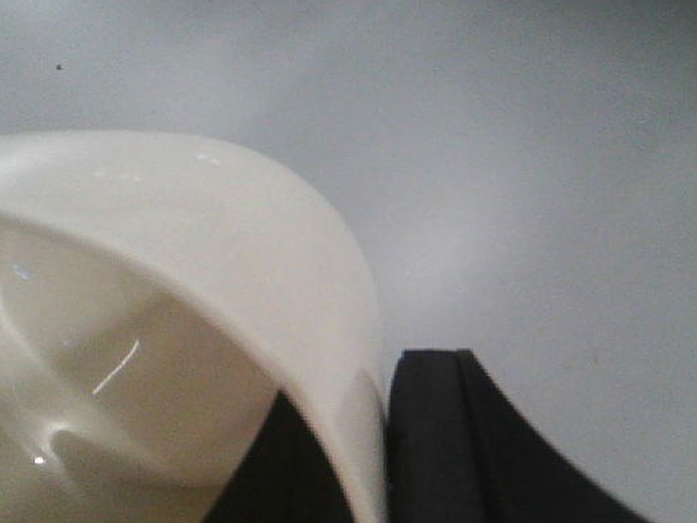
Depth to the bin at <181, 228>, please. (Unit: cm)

18.6 centimeters

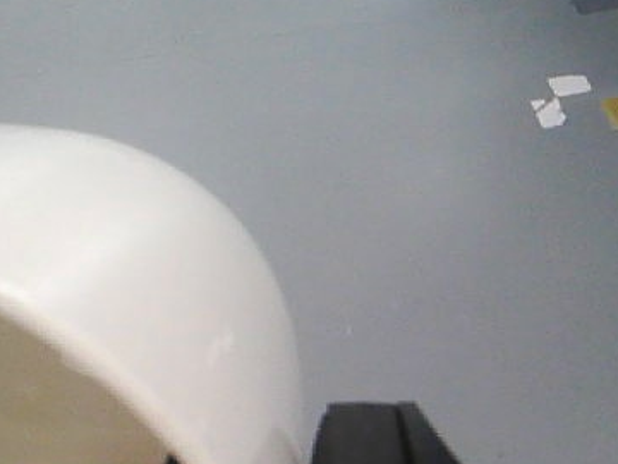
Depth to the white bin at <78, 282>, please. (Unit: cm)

8.9 centimeters

